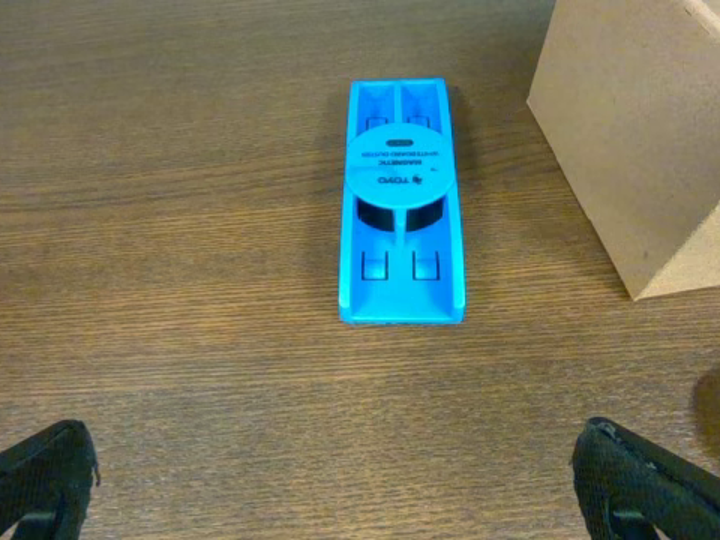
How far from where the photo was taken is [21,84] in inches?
12.70

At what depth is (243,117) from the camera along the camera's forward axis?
29.1cm

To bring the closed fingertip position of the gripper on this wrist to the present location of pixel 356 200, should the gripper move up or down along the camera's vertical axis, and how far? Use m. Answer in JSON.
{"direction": "up", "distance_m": 0.066}

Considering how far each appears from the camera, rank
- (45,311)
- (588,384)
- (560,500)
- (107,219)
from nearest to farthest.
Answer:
(560,500), (588,384), (45,311), (107,219)

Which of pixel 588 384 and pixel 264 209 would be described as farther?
pixel 264 209

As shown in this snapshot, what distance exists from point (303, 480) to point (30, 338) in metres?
0.146

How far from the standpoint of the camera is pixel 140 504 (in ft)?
0.589

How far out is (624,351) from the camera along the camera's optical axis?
0.664 feet

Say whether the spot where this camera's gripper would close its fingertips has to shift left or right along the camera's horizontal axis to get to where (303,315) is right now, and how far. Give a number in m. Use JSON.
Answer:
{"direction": "left", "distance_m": 0.021}

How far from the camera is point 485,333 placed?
210 millimetres

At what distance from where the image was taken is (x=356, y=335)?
0.697 ft

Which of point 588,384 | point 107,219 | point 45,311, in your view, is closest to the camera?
point 588,384

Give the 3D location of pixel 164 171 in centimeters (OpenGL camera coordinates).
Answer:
(-11.1, 5.6, -27.1)

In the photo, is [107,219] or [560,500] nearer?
[560,500]

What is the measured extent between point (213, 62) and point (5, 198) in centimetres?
15.4

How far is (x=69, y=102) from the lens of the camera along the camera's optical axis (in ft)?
1.015

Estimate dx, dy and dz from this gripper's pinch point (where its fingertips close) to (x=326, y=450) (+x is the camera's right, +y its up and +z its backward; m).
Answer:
(-0.008, -0.036, -0.092)

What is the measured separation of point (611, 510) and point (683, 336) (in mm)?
149

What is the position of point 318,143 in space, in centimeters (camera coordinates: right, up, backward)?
(-2.4, 7.2, -27.5)

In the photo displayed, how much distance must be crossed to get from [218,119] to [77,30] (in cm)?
16.7

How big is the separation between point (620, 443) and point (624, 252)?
149 mm

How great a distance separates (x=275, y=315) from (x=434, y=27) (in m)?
0.230

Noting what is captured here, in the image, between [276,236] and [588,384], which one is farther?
[276,236]

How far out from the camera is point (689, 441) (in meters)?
0.183

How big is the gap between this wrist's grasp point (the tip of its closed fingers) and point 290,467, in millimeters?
101

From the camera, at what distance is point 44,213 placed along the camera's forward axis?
0.259 m

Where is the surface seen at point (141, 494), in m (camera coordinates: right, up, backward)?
(-0.084, -0.086, -0.182)
